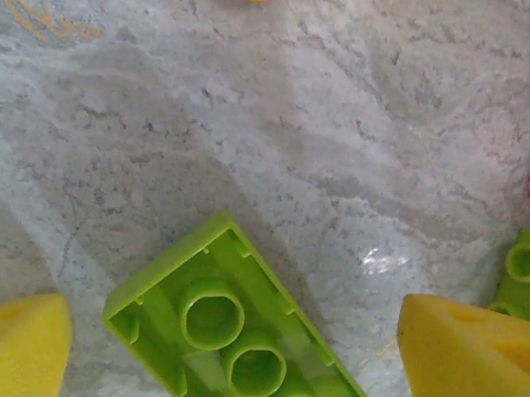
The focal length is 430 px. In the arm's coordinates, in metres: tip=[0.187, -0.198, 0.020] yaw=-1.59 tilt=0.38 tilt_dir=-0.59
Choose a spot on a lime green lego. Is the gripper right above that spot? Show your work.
Lime green lego: pixel (206, 315)
Where the gripper would land: (233, 317)
Gap right in the image ≈ -0.006 m
Gap up in the image ≈ -0.001 m
Image right, in the arm's axes = (cos(yaw), sin(yaw)) = (cos(-1.59), sin(-1.59)) = (-0.019, -1.000)
Image up, in the arm's axes = (-sin(yaw), cos(yaw)) = (1.000, -0.019)
Move = gap right · image right + gap up · image up = -0.006 · (-0.019, -1.000) + (-0.001) · (1.000, -0.019) = (-0.001, 0.006) m
Goal = tip + move = (0.187, -0.198) + (-0.001, 0.006) = (0.186, -0.192) m
Distance to move = √((-0.001)² + 0.006²) = 0.006 m
Lined up (within 0.02 m)? 0.006 < 0.02, so yes
